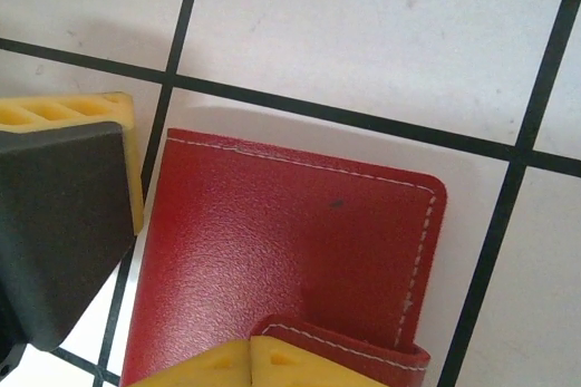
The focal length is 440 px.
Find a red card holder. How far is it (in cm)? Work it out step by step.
Position in the image: (303, 249)
Opposite edges: (143, 256), (422, 301)
Size in pixels = √((422 - 143)² + (301 - 256)²) = 283 px
Physical size ≈ 6.9 cm
Distance from the camera = focal length · physical size / size in pixels = 440 · 6.9 / 283 = 10.7 cm
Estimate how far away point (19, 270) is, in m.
0.086
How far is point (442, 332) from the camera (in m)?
0.113
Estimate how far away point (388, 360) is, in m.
0.089
